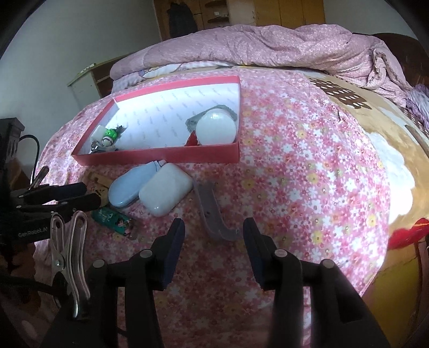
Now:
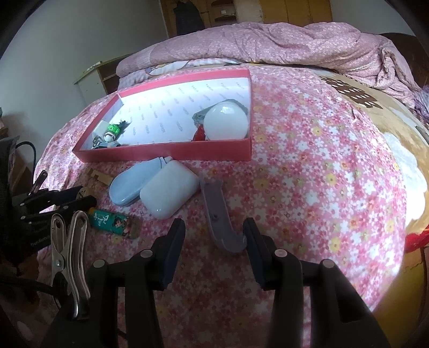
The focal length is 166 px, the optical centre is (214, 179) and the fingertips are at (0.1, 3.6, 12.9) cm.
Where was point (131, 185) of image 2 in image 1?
[130, 187]
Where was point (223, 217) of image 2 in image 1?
[215, 214]
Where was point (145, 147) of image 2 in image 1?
[142, 152]
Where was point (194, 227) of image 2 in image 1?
[189, 224]
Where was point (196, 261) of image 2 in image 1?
[191, 254]
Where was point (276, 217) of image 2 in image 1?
[262, 213]
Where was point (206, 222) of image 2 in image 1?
[200, 219]
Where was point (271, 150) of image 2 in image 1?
[258, 153]
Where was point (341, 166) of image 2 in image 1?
[324, 166]
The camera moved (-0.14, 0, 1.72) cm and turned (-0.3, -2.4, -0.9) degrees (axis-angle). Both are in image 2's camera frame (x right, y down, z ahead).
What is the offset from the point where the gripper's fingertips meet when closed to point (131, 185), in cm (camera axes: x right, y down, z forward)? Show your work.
In image 1: (130, 187)
Lens distortion: small
Without the rotation = (130, 187) rotated by (0.3, 2.4, 0.9) degrees = (138, 185)
Disparity in x = 138 − 131 = 7 px, too small to triangulate
Depth by eye ≈ 16.1 cm
Right of the camera ≈ -8.8 cm
Down from the camera ≈ 0.6 cm
Offset = (right, down, depth) − fingertips = (-8.8, 0.6, 16.1) − (0.1, 3.6, 12.9) = (-8.9, -3.0, 3.2) cm
Between the fingers? no
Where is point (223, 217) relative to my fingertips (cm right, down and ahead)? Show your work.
In image 1: (215, 214)
Lens distortion: small
Without the rotation = (215, 214) rotated by (0.3, 2.4, 0.9) degrees = (221, 213)
Disparity in y = 213 − 217 = -4 px, too small to triangulate
Depth by eye ≈ 12.7 cm
Right of the camera = (x − centre x) × depth / focal length = (223 − 214) × 12.7 / 166 = 0.7 cm
Down from the camera = (y − centre y) × depth / focal length = (217 − 179) × 12.7 / 166 = 2.9 cm
Offset = (right, down, depth) − fingertips = (0.7, 2.9, 12.7) − (0.1, 3.6, 12.9) = (0.6, -0.7, -0.2) cm
Between the fingers? yes
